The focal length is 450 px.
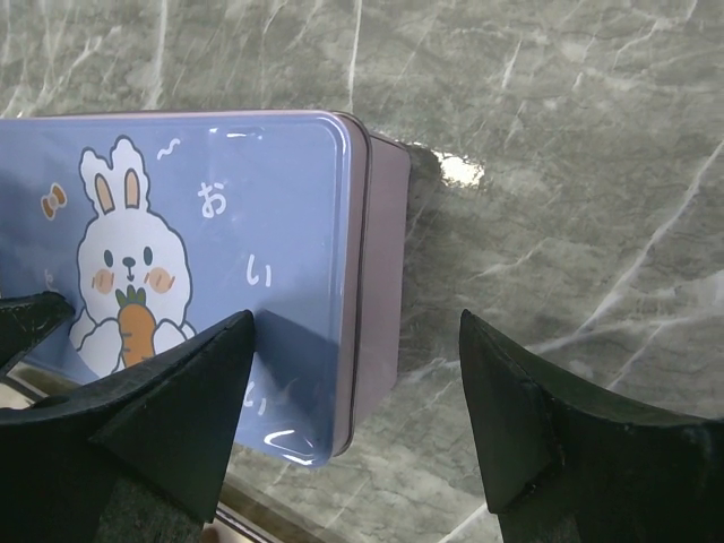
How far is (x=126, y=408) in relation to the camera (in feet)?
0.242

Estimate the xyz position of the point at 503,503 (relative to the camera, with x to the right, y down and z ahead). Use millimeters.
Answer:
(29, 51, 97)

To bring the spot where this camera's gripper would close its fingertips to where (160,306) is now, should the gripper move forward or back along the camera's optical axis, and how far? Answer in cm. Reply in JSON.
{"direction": "forward", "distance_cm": 2.1}

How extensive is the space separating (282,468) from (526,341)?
142 millimetres

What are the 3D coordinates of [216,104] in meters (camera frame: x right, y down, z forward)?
(-0.075, -0.080, 0.216)

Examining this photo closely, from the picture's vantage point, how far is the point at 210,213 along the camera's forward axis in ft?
0.505

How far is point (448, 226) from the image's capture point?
181 mm

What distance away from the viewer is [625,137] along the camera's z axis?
0.507ft

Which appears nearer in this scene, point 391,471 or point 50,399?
point 50,399

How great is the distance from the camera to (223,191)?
15.0 cm

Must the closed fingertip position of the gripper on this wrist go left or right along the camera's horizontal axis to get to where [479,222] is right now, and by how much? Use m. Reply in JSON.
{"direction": "right", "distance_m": 0.048}

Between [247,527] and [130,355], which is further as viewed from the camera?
[247,527]

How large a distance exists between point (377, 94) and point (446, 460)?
161mm

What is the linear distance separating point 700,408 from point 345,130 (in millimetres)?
156

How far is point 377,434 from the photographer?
206 millimetres

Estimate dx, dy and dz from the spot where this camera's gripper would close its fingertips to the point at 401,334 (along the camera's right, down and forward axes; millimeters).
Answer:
(19, 10, 47)

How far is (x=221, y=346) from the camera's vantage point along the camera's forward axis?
0.117m

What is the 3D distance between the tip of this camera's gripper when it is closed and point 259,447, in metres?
0.056

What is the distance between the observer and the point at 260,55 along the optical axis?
8.01 inches

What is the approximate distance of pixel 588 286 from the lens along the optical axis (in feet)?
0.541

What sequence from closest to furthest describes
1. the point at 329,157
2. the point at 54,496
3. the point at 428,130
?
the point at 54,496 < the point at 329,157 < the point at 428,130

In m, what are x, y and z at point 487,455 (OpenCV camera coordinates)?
(0.029, 0.047, 0.111)

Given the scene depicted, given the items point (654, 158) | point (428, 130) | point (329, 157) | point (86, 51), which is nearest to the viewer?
point (329, 157)

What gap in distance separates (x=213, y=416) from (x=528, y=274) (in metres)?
0.123

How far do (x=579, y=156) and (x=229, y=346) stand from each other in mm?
136

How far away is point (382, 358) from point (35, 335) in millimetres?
149

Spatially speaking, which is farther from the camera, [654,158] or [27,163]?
[27,163]
